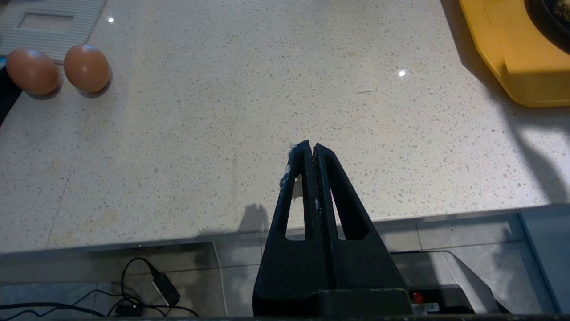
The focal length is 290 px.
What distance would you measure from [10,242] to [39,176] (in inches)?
2.87

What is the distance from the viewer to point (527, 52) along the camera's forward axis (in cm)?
36.0

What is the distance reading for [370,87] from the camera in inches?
13.77

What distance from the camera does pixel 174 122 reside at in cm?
34.0

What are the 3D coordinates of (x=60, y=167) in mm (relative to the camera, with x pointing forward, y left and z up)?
(327, 260, -5)

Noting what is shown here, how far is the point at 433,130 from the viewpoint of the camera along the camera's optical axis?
32.5 centimetres

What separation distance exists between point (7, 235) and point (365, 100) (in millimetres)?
420

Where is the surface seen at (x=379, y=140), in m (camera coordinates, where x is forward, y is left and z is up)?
(0.322, -0.106, 0.026)

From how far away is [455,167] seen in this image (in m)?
0.307

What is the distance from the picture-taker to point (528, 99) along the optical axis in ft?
1.055

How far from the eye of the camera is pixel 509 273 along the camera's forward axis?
1.037 m

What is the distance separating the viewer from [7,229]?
11.87 inches

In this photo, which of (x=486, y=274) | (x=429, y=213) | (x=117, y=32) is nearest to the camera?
(x=429, y=213)

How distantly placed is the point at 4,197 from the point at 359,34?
1.540ft

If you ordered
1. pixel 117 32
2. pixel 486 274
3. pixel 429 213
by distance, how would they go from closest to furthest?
pixel 429 213
pixel 117 32
pixel 486 274

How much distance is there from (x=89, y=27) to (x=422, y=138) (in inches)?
18.37

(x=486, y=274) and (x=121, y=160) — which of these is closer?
(x=121, y=160)

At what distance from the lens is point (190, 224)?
11.61 inches

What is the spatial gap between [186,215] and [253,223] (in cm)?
7.1

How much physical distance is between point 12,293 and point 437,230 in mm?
1620

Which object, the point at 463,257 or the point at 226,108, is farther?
the point at 463,257

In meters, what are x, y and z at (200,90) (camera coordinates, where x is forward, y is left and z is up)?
(0.354, 0.106, 0.090)

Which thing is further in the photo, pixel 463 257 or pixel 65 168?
pixel 463 257
